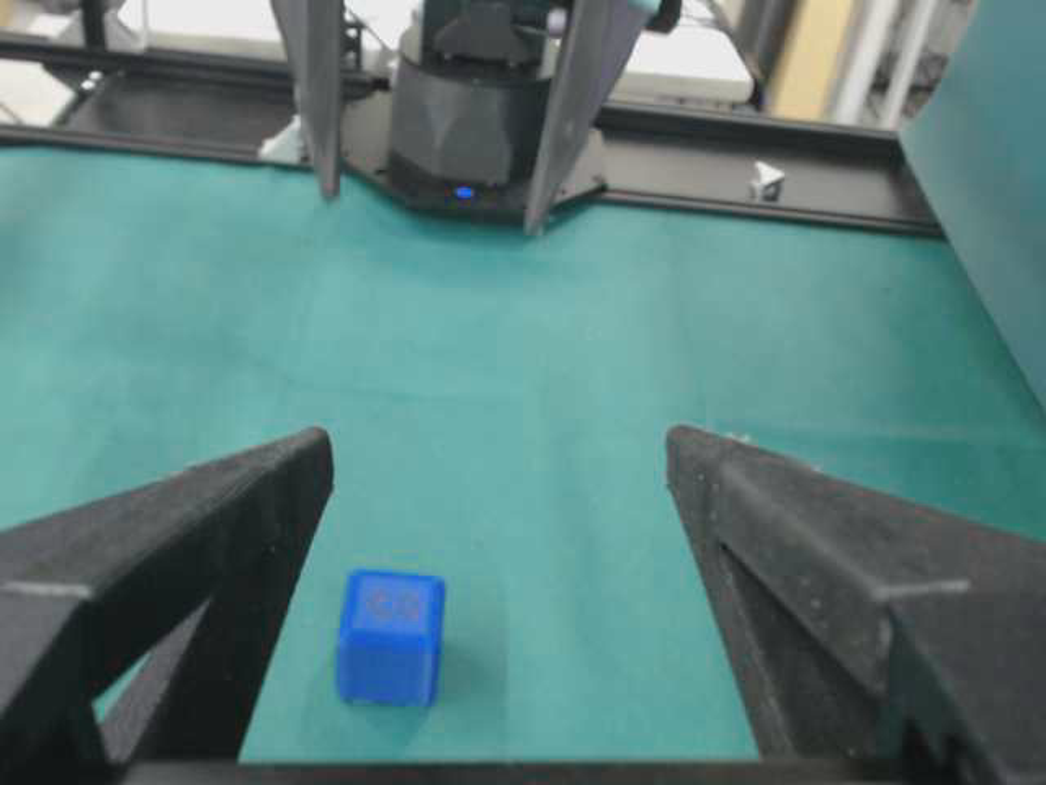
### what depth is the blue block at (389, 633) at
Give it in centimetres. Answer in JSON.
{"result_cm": 39.8}

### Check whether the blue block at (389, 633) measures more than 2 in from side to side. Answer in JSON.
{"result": false}

